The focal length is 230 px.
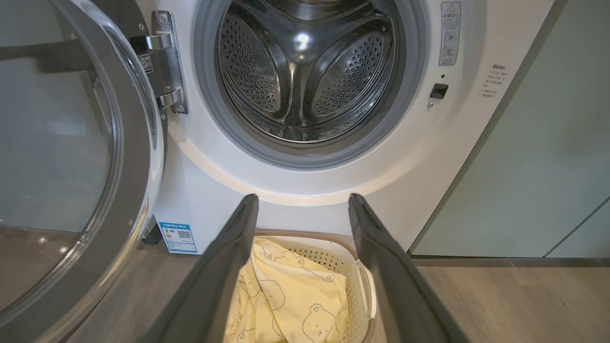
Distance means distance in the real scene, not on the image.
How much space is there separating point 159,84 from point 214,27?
104 millimetres

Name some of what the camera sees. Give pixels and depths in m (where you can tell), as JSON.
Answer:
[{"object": "clothes", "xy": [286, 296], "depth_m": 0.431}, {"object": "open door", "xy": [57, 157]}]

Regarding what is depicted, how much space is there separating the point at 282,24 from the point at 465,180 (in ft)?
1.36

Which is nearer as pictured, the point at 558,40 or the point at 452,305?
the point at 558,40

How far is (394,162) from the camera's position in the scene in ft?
1.38

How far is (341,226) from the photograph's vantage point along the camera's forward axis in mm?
508

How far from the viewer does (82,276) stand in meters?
0.23

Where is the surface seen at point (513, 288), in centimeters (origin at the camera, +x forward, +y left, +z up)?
(63.1, -59.1, -34.5)

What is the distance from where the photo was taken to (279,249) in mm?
492

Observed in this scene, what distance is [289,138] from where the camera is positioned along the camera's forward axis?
408mm

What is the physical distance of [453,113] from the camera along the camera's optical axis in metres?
0.35

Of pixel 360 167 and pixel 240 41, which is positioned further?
pixel 360 167

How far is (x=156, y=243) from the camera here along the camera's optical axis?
24.52 inches

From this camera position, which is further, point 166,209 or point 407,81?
point 166,209

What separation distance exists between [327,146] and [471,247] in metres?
0.47

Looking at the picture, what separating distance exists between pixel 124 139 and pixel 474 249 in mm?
749

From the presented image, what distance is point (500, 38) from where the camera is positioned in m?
0.29

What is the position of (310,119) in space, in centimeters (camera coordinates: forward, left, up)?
(38.9, -1.1, 7.8)
